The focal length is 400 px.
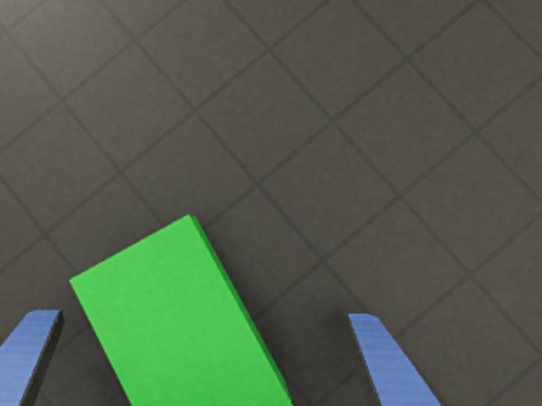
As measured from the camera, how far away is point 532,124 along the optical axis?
0.400 feet

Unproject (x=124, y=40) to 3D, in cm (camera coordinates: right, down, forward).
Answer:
(-4.4, -4.8, 11.1)

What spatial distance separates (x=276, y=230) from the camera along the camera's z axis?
112 millimetres

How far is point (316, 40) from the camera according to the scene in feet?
0.385

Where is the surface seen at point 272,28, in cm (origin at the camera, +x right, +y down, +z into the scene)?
(0.0, -5.1, 11.6)

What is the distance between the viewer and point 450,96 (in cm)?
12.0

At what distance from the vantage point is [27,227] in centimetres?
10.5

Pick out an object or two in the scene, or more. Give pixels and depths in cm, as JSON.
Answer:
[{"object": "block", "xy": [182, 344], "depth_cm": 9.1}]

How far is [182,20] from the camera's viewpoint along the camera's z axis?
114mm

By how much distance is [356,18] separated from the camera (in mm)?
119

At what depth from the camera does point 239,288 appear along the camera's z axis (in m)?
0.110

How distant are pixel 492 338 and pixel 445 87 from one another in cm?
7.0
